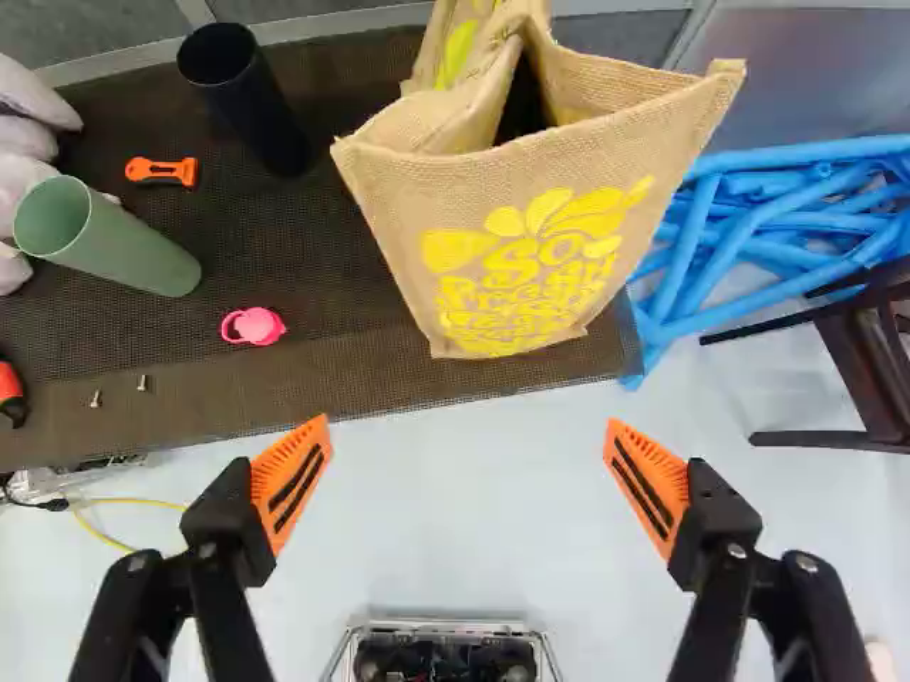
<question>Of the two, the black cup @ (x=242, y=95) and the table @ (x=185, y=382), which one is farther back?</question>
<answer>the table</answer>
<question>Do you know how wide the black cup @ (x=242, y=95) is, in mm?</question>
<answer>~76 millimetres</answer>
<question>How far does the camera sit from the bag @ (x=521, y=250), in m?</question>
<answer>~0.233 metres</answer>
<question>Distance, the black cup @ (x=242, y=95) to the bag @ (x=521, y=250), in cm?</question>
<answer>~37.5 centimetres</answer>
